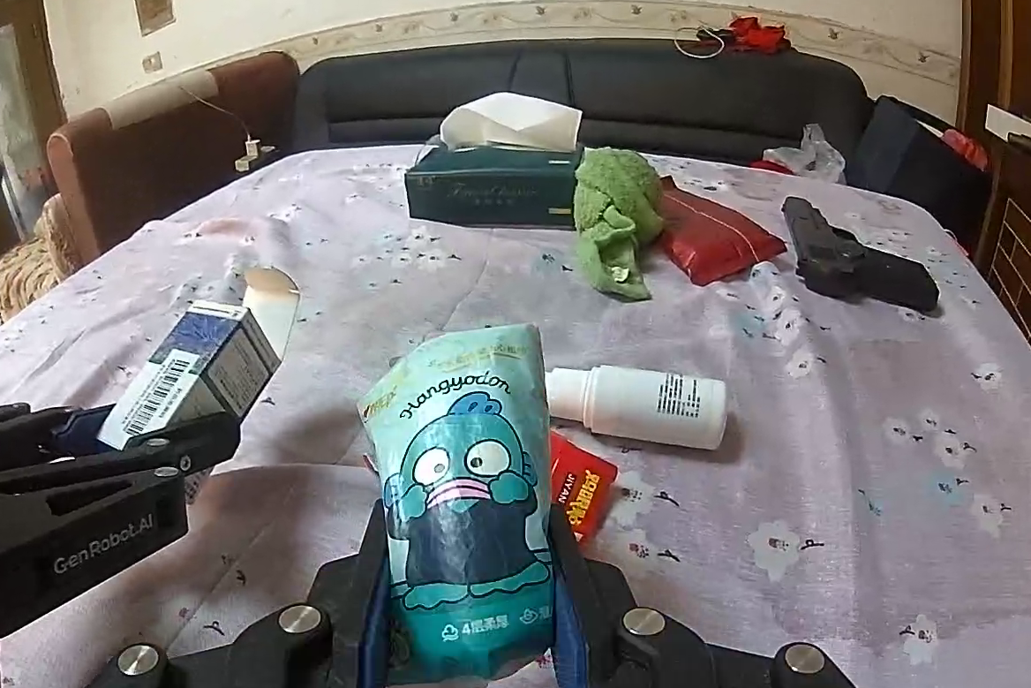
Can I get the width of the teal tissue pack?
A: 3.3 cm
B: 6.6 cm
A
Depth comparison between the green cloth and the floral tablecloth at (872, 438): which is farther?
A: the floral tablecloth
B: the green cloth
B
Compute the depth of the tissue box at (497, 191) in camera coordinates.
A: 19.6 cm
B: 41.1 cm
B
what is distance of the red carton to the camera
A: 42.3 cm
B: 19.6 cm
B
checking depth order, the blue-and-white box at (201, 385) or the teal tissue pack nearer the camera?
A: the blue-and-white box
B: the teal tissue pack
B
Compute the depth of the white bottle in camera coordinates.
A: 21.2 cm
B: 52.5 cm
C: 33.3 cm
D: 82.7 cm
A
